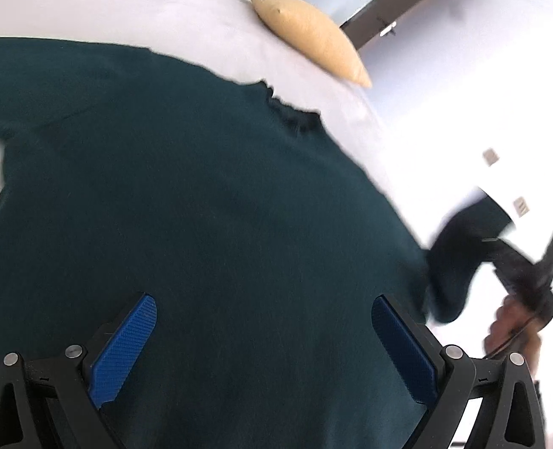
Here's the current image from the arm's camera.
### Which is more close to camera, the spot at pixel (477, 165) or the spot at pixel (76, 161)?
The spot at pixel (76, 161).

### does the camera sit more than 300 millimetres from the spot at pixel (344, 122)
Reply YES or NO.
YES.

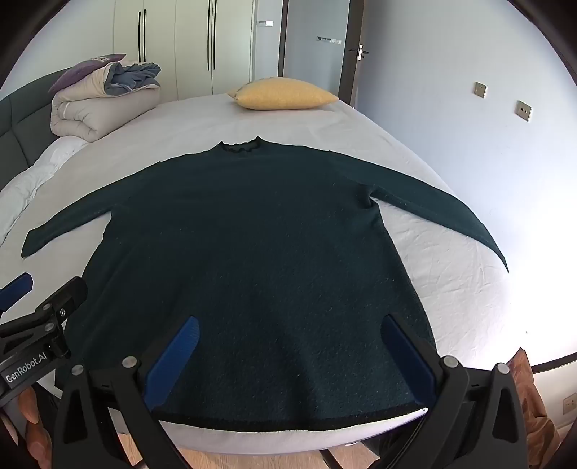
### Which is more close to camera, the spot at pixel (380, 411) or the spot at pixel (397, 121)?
The spot at pixel (380, 411).

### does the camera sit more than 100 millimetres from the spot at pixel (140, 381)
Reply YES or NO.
NO.

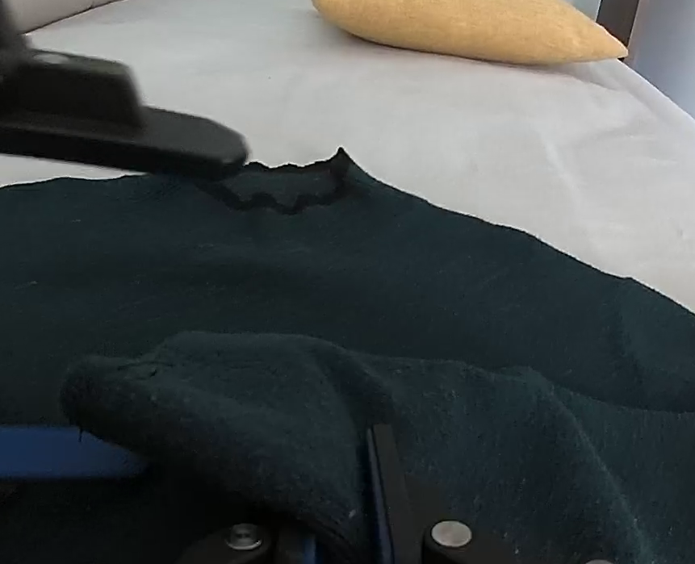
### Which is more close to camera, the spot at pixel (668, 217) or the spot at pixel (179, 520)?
The spot at pixel (179, 520).

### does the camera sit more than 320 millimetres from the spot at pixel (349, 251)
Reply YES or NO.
NO.

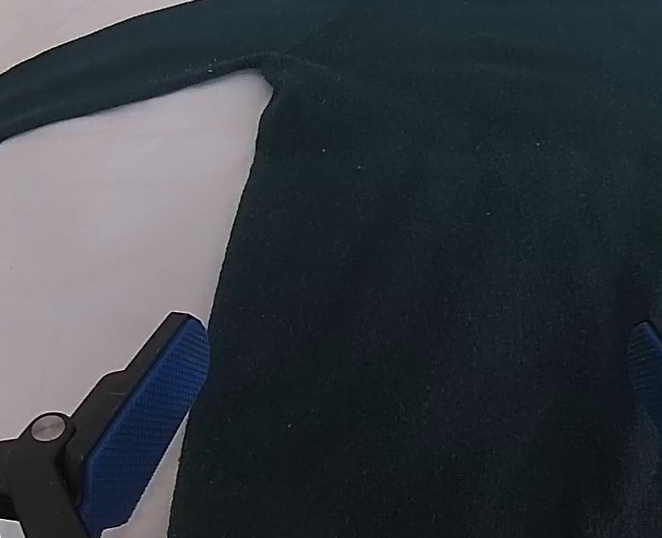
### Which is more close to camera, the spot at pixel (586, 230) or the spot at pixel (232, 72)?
The spot at pixel (586, 230).

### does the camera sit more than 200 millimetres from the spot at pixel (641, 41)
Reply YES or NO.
YES.

